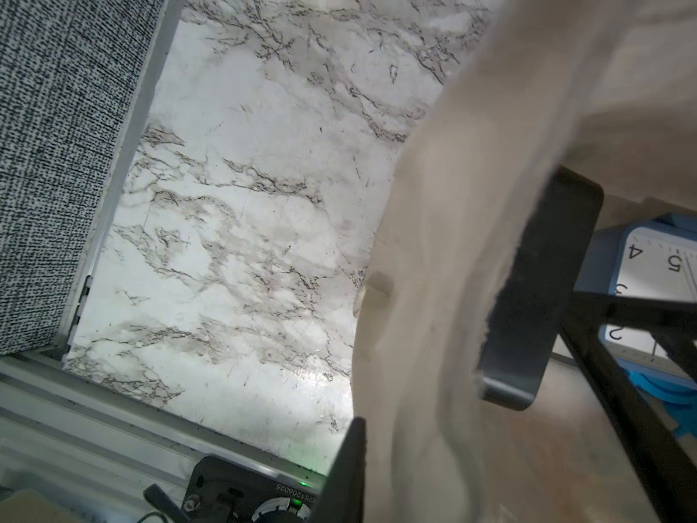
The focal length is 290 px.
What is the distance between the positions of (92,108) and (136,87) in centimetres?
4.7

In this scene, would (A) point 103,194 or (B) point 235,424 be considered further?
(A) point 103,194

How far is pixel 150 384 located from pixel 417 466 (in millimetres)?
317

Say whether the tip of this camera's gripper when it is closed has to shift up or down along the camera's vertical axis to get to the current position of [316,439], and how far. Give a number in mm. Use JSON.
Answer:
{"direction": "down", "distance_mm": 108}

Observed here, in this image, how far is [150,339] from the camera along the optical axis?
0.994ft

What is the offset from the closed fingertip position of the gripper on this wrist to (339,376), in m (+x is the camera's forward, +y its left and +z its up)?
(0.186, 0.018, -0.051)

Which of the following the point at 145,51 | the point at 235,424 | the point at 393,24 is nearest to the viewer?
the point at 393,24

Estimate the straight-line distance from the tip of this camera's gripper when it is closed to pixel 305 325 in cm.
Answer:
19.6

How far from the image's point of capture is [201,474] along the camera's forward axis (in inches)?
11.20

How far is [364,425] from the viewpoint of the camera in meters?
0.087

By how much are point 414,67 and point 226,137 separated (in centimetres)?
18.6

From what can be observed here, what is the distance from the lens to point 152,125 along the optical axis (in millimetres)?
301

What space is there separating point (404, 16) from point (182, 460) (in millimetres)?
444

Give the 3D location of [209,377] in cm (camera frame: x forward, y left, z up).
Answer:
(29.6, 13.0, -10.5)

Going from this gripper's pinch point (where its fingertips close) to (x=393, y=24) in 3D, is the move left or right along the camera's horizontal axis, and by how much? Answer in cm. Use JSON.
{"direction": "right", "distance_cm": 3.2}

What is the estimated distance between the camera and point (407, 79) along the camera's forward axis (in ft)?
0.883

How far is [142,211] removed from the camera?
303 mm

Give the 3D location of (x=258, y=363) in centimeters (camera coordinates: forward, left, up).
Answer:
(28.9, 8.3, -9.2)

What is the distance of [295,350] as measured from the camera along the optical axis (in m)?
0.285

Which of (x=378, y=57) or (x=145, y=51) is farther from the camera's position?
(x=145, y=51)

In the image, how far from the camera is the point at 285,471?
283mm

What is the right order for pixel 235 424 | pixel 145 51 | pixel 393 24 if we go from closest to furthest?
pixel 393 24, pixel 235 424, pixel 145 51

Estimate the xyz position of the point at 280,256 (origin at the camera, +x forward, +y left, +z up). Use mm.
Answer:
(286, 61, 4)

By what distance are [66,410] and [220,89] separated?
1.057 ft

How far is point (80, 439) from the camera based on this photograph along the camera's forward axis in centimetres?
30.9

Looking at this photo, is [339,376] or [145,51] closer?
[339,376]

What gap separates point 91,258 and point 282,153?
0.208 m
